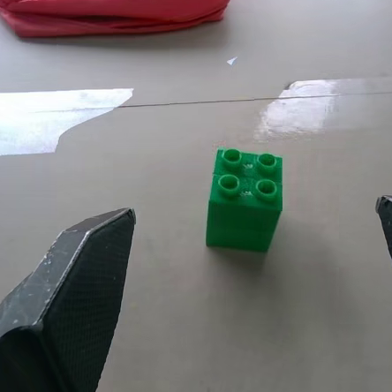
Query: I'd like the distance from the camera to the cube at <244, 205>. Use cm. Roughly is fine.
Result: 14cm
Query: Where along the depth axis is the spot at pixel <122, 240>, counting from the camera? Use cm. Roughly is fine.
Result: 9cm
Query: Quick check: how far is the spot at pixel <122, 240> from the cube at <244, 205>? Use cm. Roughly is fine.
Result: 6cm
